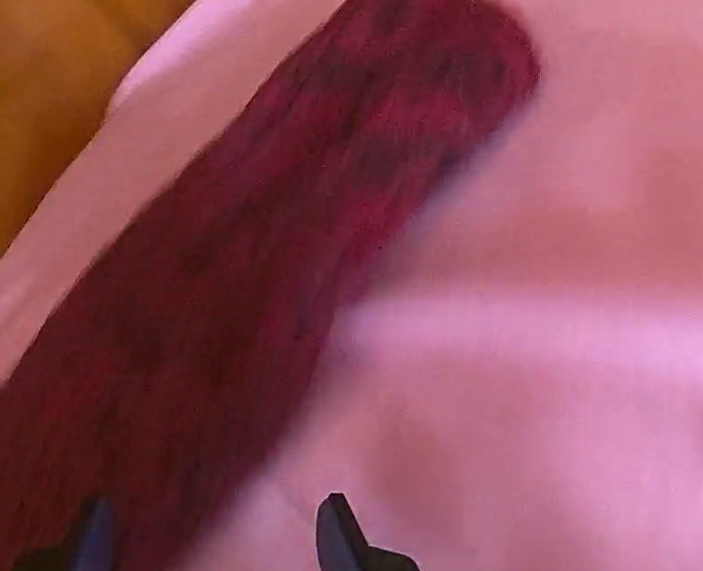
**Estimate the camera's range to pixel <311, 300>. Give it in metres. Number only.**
0.172

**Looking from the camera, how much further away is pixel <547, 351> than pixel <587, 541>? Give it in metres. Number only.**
0.027

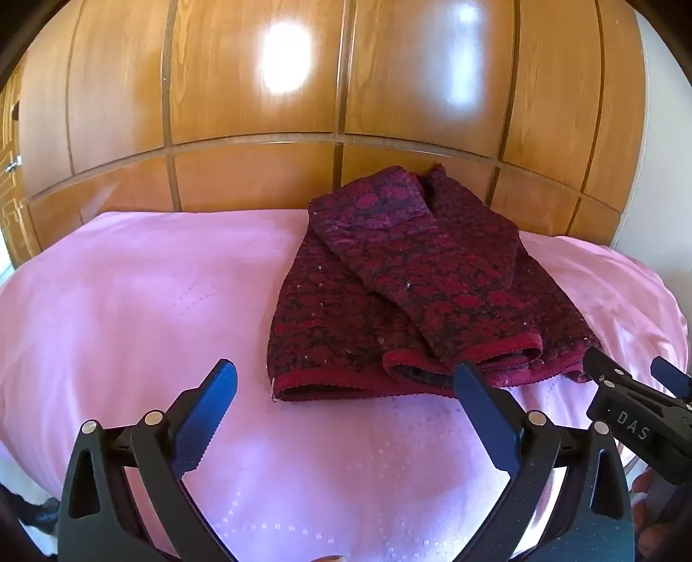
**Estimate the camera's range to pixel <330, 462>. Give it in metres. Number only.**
0.163

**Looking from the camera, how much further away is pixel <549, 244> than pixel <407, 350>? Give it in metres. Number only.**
0.304

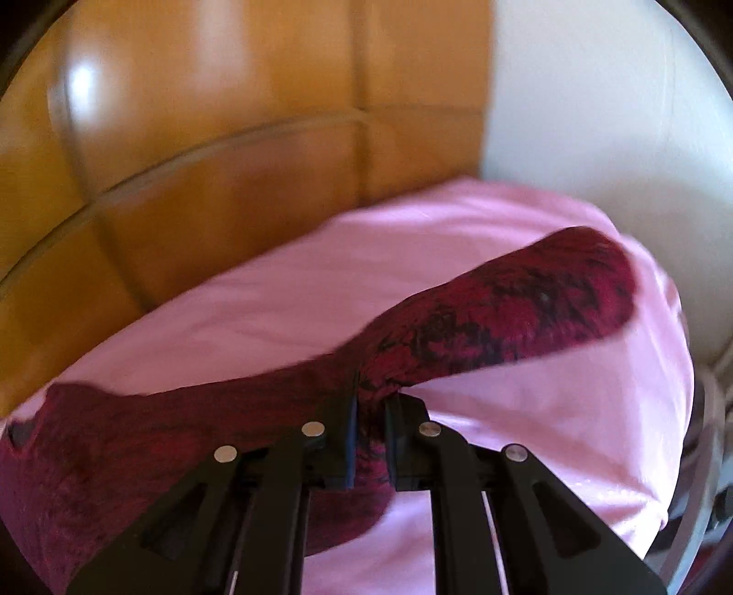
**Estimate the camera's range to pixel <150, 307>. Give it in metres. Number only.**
0.339

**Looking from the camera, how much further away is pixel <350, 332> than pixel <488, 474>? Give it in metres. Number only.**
0.182

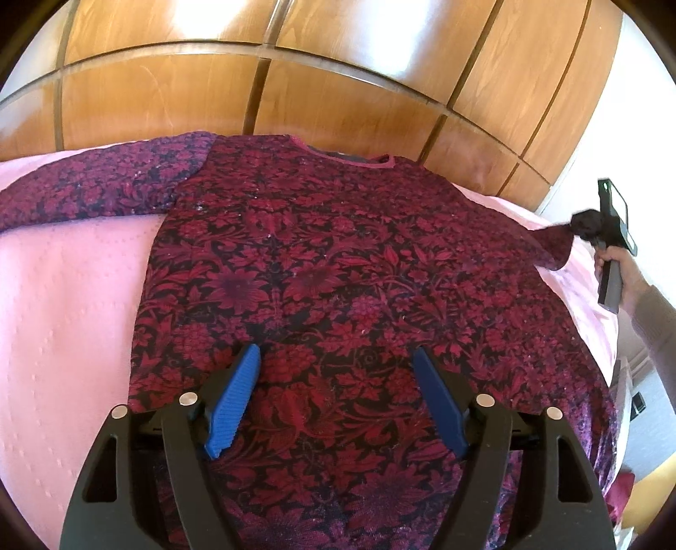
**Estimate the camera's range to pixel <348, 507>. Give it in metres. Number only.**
0.076

